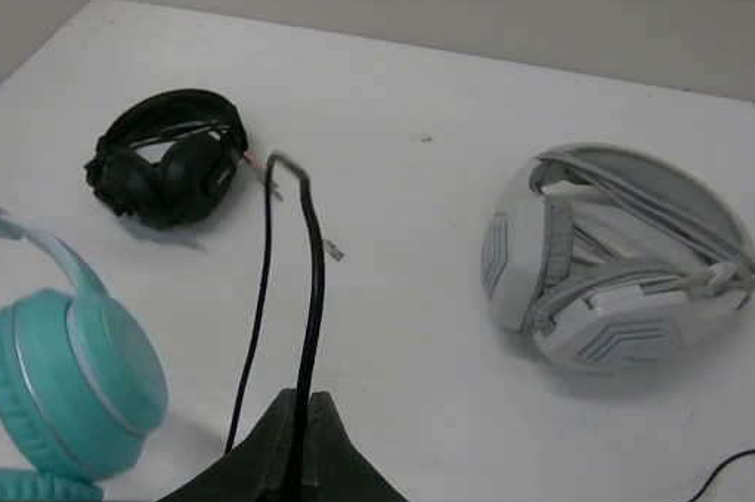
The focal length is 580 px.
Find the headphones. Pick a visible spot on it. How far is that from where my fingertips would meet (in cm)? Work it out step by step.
Where the fingertips would meet: at (304, 404), depth ≈ 14.9 cm
Headphones: at (621, 270), depth ≈ 37.3 cm
Ahead = object depth - fingertip depth = 37.3 - 14.9 = 22.4 cm
Right of the fingertips ≈ 19.6 cm
Down from the fingertips ≈ -5.7 cm
Straight-line distance = sqrt(ahead^2 + right^2 + down^2) = sqrt(22.4^2 + 19.6^2 + (-5.7)^2) = 30.3 cm
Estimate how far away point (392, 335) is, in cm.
48.9
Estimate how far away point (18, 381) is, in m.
0.223
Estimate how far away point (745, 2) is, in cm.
50.3
